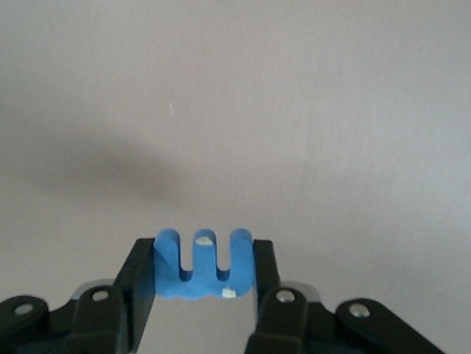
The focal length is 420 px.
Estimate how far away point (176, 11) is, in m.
0.218
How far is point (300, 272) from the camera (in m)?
0.244
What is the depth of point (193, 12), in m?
0.219
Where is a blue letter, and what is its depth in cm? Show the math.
Location: (202, 265)
Endpoints: (204, 230), (205, 298)
Size in the image = √((205 − 204)² + (298 − 230)²) = 68 px
Actual size ≈ 2.4 cm
Depth = focal length × actual size / size in the image = 420 × 2.4 / 68 = 14.8 cm
